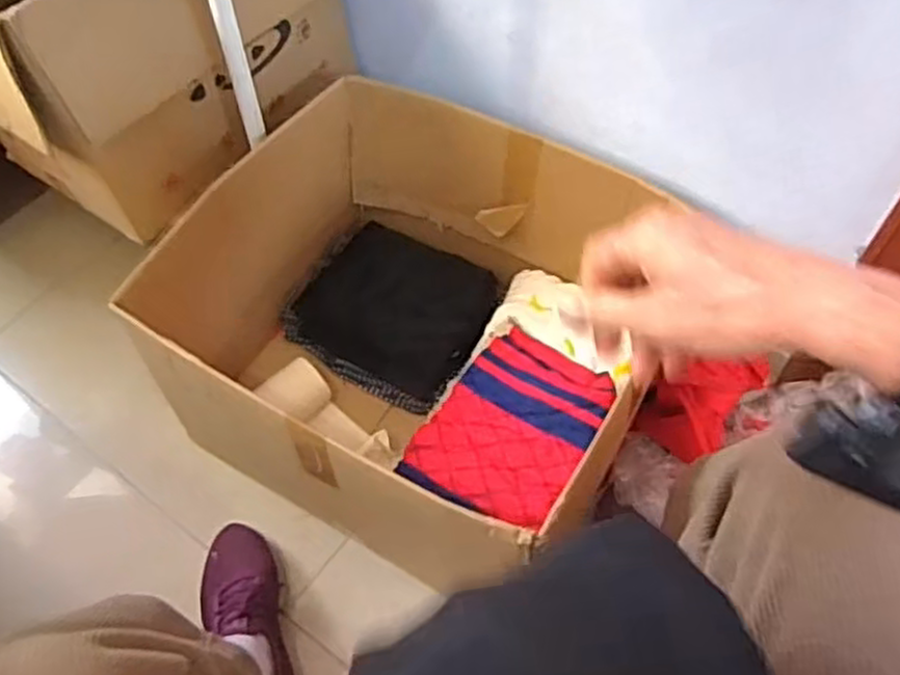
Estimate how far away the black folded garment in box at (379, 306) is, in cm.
107.9
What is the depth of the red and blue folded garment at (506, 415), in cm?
91.3
